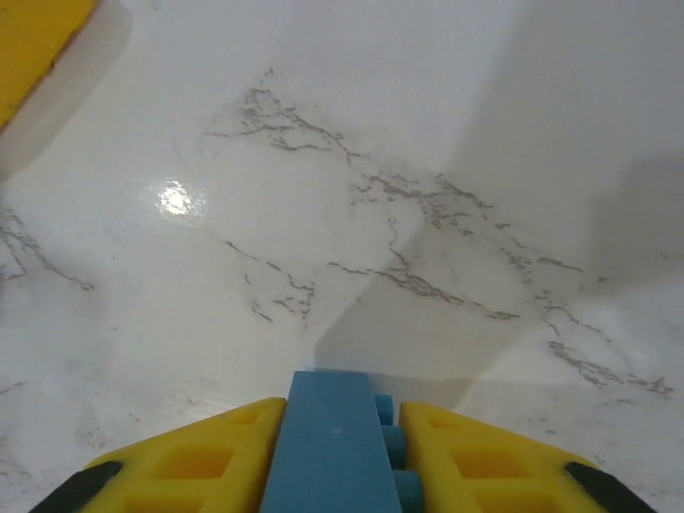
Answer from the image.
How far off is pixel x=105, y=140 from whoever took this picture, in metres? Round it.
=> Estimated at 0.11 m.
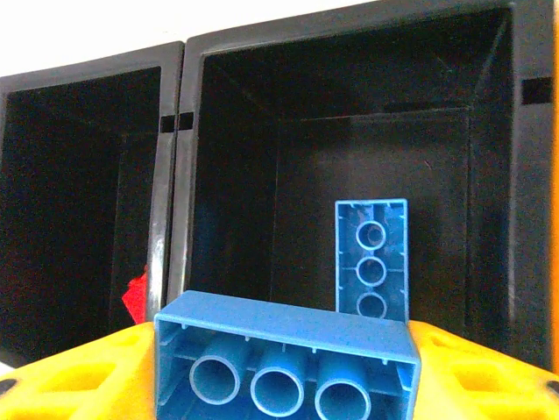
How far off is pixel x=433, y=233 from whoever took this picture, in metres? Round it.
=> Estimated at 0.16 m.
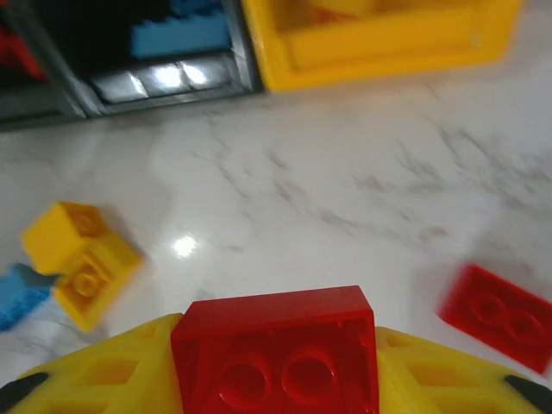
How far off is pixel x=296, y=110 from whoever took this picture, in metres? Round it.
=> Estimated at 0.22 m.
